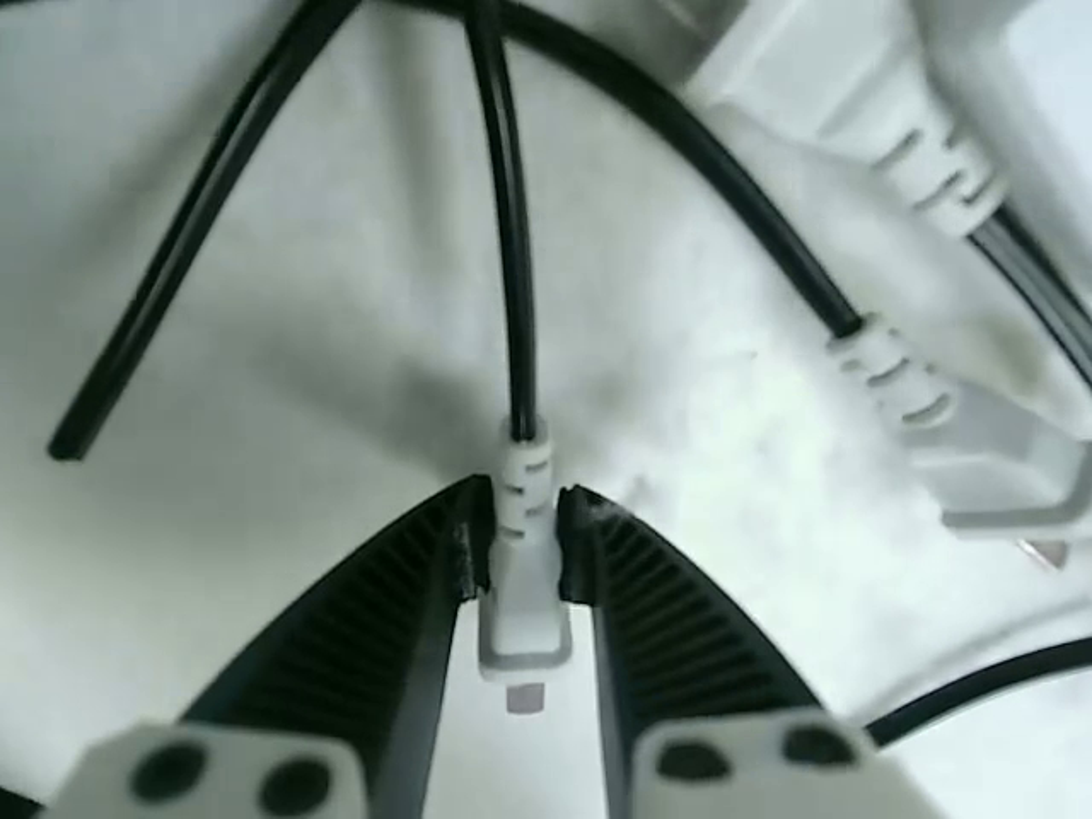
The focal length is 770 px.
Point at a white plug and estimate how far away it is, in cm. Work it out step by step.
Pixel: (1007, 473)
Edge pixels: (930, 490), (990, 390)
Size in pixels = √((990 - 930)² + (490 - 390)²) = 117 px
True size ≈ 1.7 cm
Distance from the camera = focal length · true size / size in pixels = 770 · 1.7 / 117 = 11.2 cm
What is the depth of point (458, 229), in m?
0.10
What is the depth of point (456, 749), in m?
0.16
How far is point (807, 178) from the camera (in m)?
0.10
